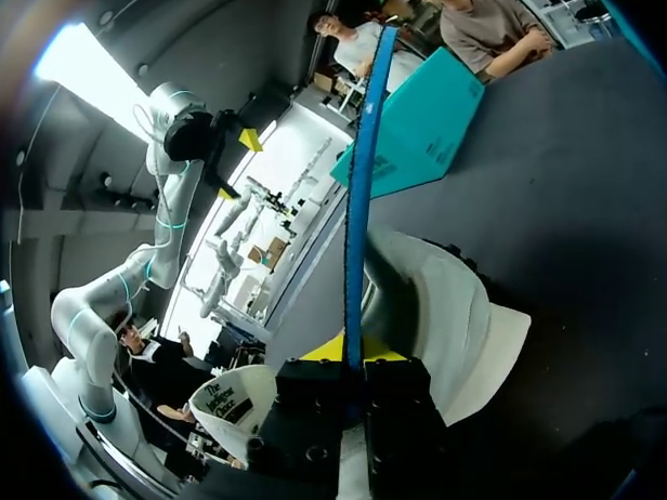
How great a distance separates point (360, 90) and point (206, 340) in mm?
6071

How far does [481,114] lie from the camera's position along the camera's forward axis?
0.983ft

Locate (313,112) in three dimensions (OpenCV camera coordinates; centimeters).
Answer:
(-51.5, -309.5, 443.6)

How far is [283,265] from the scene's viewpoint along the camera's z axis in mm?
1978

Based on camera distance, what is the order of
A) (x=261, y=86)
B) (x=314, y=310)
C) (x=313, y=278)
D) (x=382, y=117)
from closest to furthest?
1. (x=382, y=117)
2. (x=314, y=310)
3. (x=313, y=278)
4. (x=261, y=86)

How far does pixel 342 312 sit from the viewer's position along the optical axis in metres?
0.387

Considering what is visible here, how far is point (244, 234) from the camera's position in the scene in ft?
7.659

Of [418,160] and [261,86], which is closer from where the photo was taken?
[418,160]

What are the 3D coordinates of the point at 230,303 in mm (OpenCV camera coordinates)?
(-963, 486, 1911)

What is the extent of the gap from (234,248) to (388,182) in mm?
2009

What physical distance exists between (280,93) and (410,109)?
5.394 meters

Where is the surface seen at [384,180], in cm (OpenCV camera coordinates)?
(10.8, -15.0, 46.1)

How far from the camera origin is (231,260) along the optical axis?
5.061ft

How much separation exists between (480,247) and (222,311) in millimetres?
2032

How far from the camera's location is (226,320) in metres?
1.841

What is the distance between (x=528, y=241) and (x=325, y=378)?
0.180 metres

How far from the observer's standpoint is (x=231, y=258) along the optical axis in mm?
1542

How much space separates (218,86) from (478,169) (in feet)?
14.482

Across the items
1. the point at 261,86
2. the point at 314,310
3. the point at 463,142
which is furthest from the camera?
the point at 261,86

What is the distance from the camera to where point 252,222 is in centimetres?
236.0

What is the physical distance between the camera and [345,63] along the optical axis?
46.92 inches

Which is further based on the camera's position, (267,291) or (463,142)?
(267,291)
